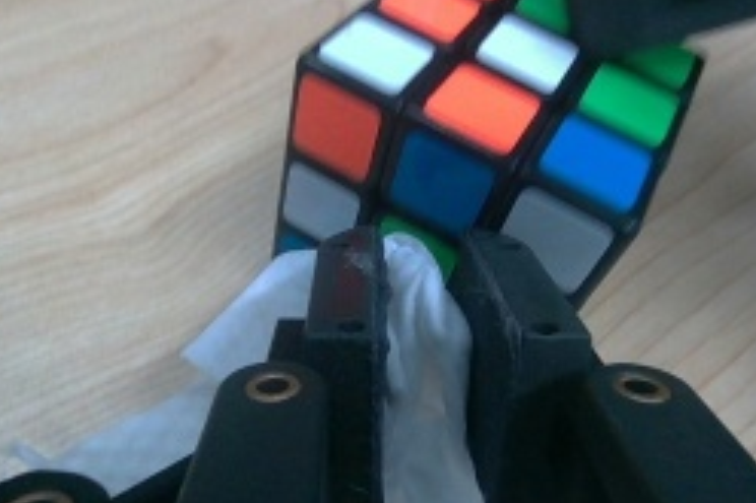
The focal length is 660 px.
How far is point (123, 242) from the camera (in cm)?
14.9
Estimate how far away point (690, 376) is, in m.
0.15
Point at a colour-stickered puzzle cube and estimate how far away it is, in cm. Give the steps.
Position in the image: (470, 126)
Edges: (298, 82), (667, 146)
Span in pixels = sqrt((667 - 298)^2 + (146 - 82)^2) = 375 px
Real span ≈ 5.9 cm
Depth = focal length * real span / span in pixels = 660 * 5.9 / 375 = 10.4 cm
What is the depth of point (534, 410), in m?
0.07
